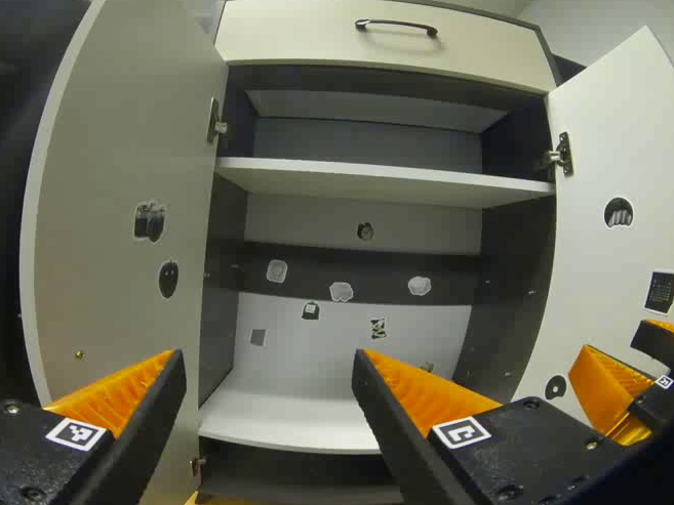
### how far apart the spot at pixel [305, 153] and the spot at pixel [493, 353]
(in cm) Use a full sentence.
The direct distance between the spot at pixel [305, 153] and the spot at pixel [493, 353] works out to 59.7cm.

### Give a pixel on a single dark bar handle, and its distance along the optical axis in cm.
[397, 25], 38.0cm

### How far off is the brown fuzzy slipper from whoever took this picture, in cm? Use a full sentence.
No brown fuzzy slipper in view, so I can't say.

